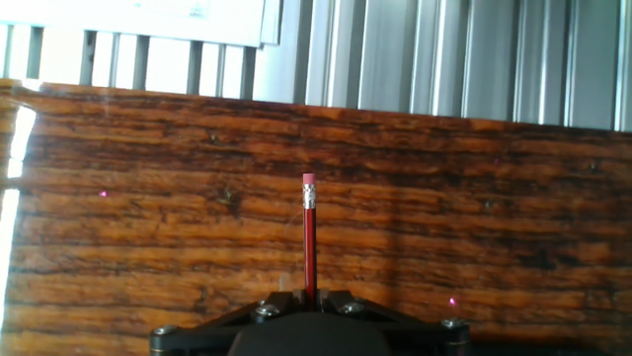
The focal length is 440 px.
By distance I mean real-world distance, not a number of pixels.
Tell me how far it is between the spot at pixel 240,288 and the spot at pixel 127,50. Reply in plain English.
A string stretched from the spot at pixel 240,288 to the spot at pixel 127,50 would measure 194mm.
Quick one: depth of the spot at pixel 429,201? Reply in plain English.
The camera is separated from the spot at pixel 429,201 by 330mm.
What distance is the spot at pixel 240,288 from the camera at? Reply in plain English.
From the viewpoint of this photo, the spot at pixel 240,288 is 327mm away.
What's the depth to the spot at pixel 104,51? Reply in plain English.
As far as I can tell, the spot at pixel 104,51 is 333mm from the camera.
